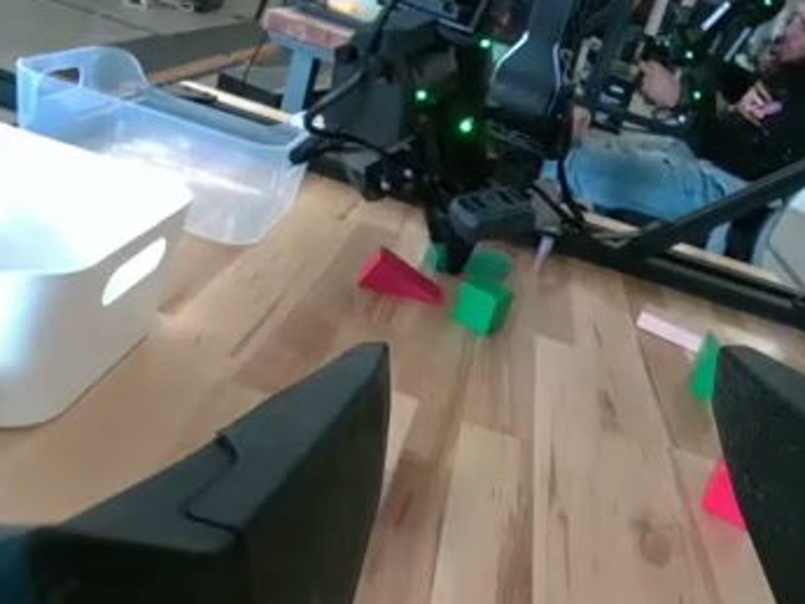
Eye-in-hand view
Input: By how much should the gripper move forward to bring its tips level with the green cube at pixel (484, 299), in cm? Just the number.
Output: 40.8
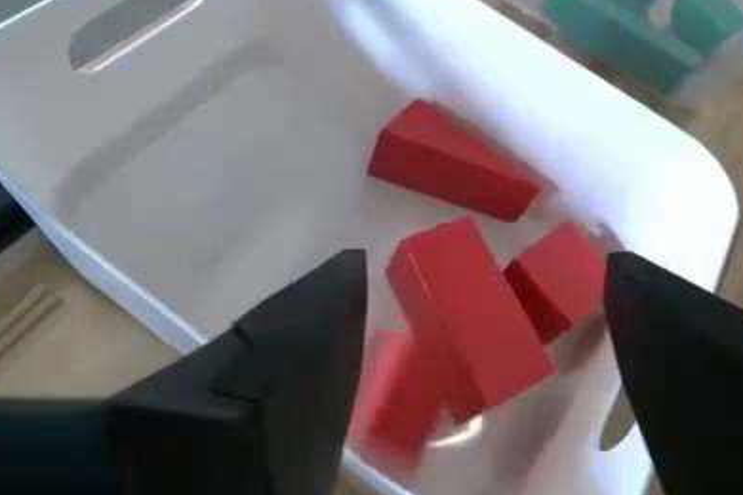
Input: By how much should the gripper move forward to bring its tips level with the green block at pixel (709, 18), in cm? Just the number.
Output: 20.8
